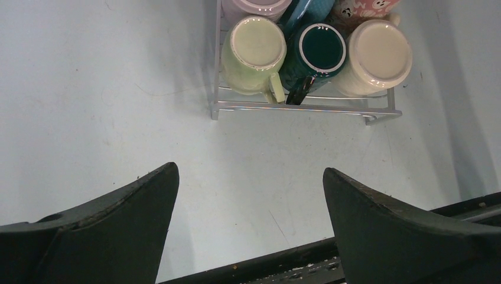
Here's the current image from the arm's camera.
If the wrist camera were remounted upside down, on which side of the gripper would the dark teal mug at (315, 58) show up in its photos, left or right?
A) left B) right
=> A
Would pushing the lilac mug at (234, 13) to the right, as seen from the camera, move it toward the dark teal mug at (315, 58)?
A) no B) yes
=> B
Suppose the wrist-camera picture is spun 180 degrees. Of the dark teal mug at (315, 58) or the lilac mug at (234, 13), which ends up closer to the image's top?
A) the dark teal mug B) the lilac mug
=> A
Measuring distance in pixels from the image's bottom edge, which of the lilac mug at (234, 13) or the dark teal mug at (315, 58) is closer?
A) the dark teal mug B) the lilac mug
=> A
